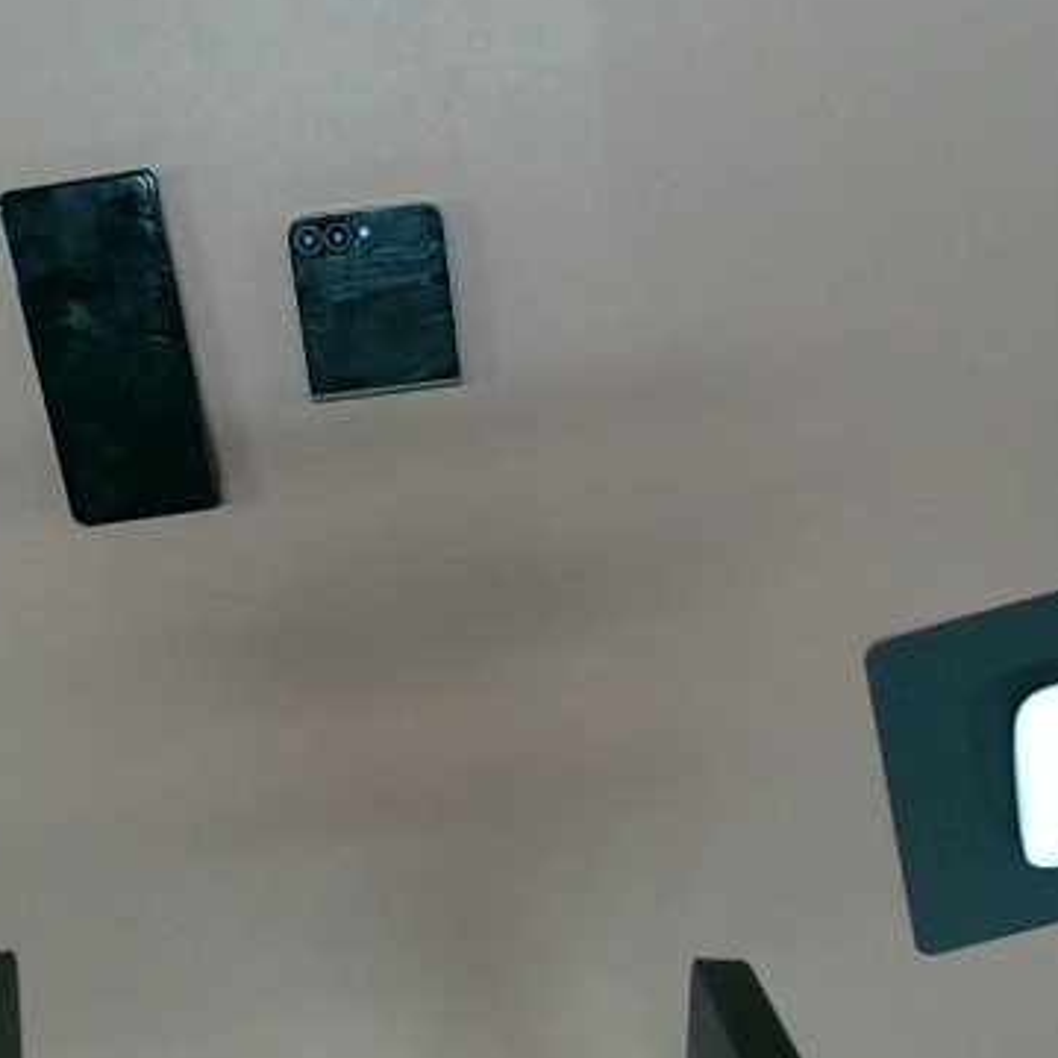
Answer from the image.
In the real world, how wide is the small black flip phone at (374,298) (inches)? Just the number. 2.8
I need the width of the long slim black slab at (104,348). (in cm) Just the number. 7.2
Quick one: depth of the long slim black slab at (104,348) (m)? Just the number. 0.526
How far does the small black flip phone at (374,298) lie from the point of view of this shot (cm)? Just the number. 52.3
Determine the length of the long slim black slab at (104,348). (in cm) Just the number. 15.8
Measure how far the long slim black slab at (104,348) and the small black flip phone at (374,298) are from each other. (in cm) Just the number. 12.7
